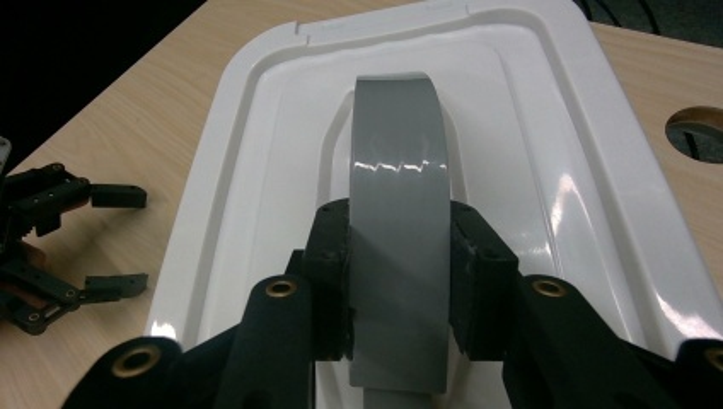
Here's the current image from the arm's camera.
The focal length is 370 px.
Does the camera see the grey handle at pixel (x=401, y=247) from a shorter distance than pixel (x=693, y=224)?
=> Yes
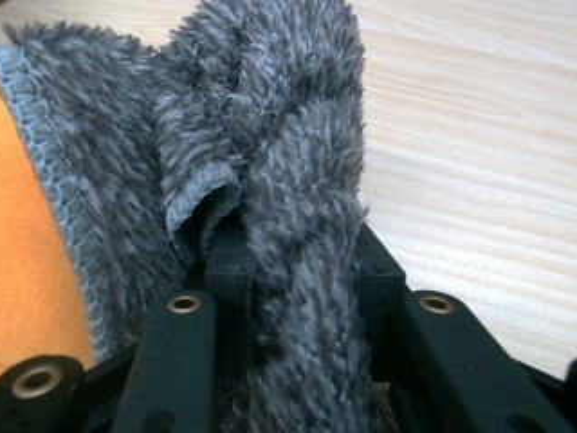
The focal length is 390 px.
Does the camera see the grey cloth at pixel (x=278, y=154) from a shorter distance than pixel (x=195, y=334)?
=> No
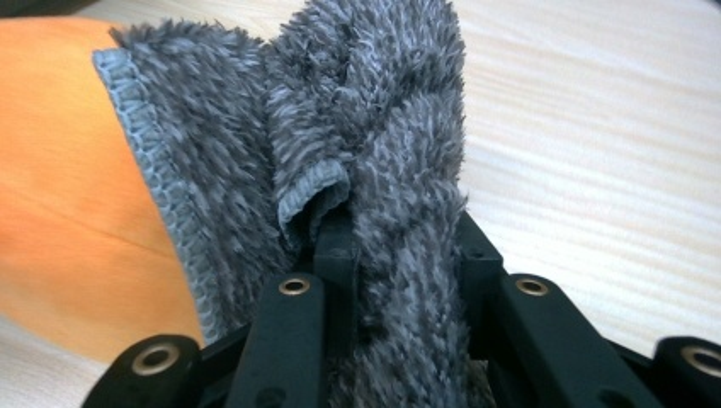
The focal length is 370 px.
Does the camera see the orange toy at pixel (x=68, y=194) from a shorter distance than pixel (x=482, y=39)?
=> Yes
